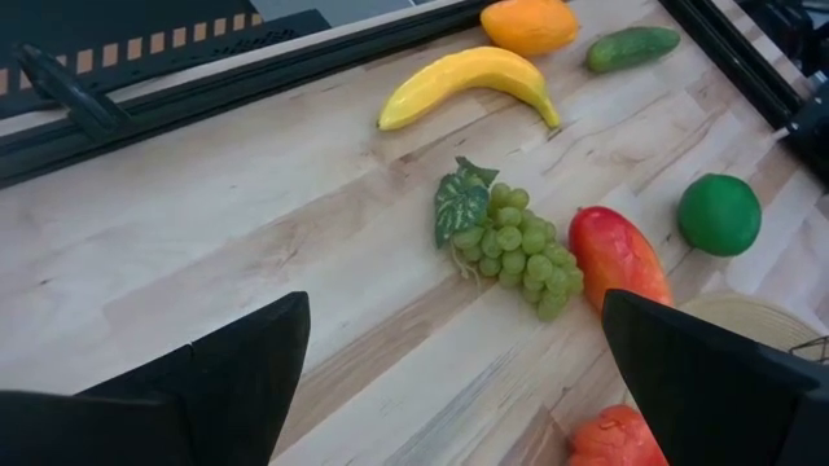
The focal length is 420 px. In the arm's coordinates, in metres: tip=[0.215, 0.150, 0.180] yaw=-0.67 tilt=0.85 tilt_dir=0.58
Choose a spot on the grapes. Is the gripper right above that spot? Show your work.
Grapes: pixel (520, 246)
Where the gripper would land: (334, 387)
Error right in the image ≈ 0.121 m
Error up in the image ≈ 0.100 m
Image right, in the arm's axes = (cos(yaw), sin(yaw)) = (cos(-0.67), sin(-0.67)) = (0.784, -0.621)
Image up, in the arm's axes = (-sin(yaw), cos(yaw)) = (0.621, 0.784)
Move = error right × image right + error up × image up = 0.121 × (0.784, -0.621) + 0.100 × (0.621, 0.784) = (0.157, 0.003) m
Goal = tip + move = (0.215, 0.150) + (0.157, 0.003) = (0.372, 0.153) m
Length of the move = √(0.157² + 0.003²) = 0.157 m
Lined up (within 0.02 m)? 0.157 ≥ 0.02, so no
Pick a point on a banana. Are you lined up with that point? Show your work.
Banana: pixel (468, 79)
Where the gripper would land: (334, 387)
Error right in the image ≈ 0.093 m
Error up in the image ≈ 0.266 m
Image right, in the arm's axes = (cos(yaw), sin(yaw)) = (cos(-0.67), sin(-0.67)) = (0.784, -0.621)
Image up, in the arm's axes = (-sin(yaw), cos(yaw)) = (0.621, 0.784)
Move = error right × image right + error up × image up = 0.093 × (0.784, -0.621) + 0.266 × (0.621, 0.784) = (0.238, 0.151) m
Goal = tip + move = (0.215, 0.150) + (0.238, 0.151) = (0.453, 0.301) m
Length of the move = √(0.238² + 0.151²) = 0.282 m
Lined up (within 0.02 m)? 0.282 ≥ 0.02, so no
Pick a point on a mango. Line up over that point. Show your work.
Mango: pixel (617, 254)
Where the gripper would land: (334, 387)
Error right in the image ≈ 0.202 m
Error up in the image ≈ 0.100 m
Image right, in the arm's axes = (cos(yaw), sin(yaw)) = (cos(-0.67), sin(-0.67)) = (0.784, -0.621)
Image up, in the arm's axes = (-sin(yaw), cos(yaw)) = (0.621, 0.784)
Move = error right × image right + error up × image up = 0.202 × (0.784, -0.621) + 0.100 × (0.621, 0.784) = (0.220, -0.047) m
Goal = tip + move = (0.215, 0.150) + (0.220, -0.047) = (0.435, 0.103) m
Length of the move = √(0.220² + (-0.047)²) = 0.225 m
Lined up before the move (within 0.02 m)? 0.225 ≥ 0.02, so no
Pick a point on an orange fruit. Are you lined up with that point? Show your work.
Orange fruit: pixel (530, 23)
Where the gripper would land: (334, 387)
Error right in the image ≈ 0.156 m
Error up in the image ≈ 0.346 m
Image right, in the arm's axes = (cos(yaw), sin(yaw)) = (cos(-0.67), sin(-0.67)) = (0.784, -0.621)
Image up, in the arm's axes = (-sin(yaw), cos(yaw)) = (0.621, 0.784)
Move = error right × image right + error up × image up = 0.156 × (0.784, -0.621) + 0.346 × (0.621, 0.784) = (0.337, 0.174) m
Goal = tip + move = (0.215, 0.150) + (0.337, 0.174) = (0.552, 0.324) m
Length of the move = √(0.337² + 0.174²) = 0.379 m
Lined up (within 0.02 m)? 0.379 ≥ 0.02, so no
